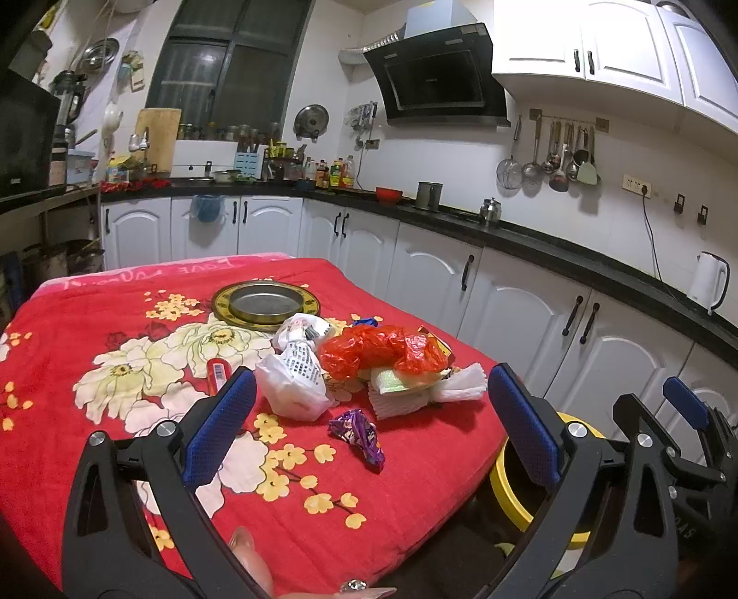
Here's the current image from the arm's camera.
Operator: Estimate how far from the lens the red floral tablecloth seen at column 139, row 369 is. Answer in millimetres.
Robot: About 247 mm.
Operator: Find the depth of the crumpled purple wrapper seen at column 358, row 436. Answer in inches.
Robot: Depth: 9.5 in.
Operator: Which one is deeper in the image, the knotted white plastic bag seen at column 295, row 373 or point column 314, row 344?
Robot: Point column 314, row 344, it's more distant.
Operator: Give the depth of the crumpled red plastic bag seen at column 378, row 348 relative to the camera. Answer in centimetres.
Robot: It's about 28.8 cm away.
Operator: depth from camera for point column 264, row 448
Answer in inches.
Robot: About 8.7 in from the camera.
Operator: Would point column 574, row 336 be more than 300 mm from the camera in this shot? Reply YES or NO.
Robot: YES
